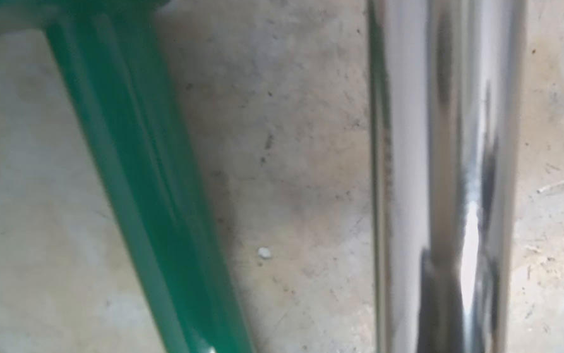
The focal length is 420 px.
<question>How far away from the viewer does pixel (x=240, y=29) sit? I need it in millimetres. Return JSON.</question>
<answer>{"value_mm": 127}</answer>
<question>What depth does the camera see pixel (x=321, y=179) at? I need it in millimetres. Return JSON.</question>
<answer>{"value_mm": 133}</answer>
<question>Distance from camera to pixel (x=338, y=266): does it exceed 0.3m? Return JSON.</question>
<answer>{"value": false}</answer>
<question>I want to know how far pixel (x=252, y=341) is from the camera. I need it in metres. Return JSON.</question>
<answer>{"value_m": 0.139}</answer>
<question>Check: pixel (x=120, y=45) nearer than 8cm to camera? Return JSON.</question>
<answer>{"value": false}</answer>
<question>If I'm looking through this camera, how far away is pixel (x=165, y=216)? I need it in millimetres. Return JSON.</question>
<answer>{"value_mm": 121}</answer>
